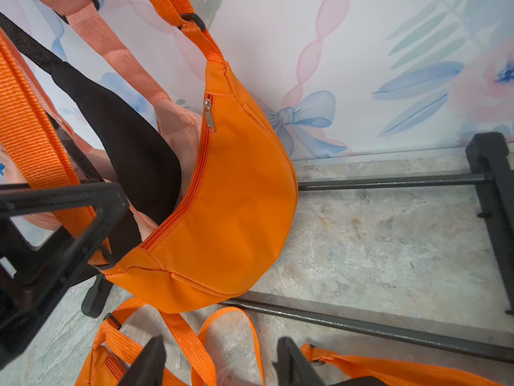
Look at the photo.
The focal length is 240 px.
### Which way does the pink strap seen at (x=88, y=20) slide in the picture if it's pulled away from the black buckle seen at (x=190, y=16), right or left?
Left.

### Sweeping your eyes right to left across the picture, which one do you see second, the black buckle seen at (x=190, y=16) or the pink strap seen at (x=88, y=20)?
The pink strap.

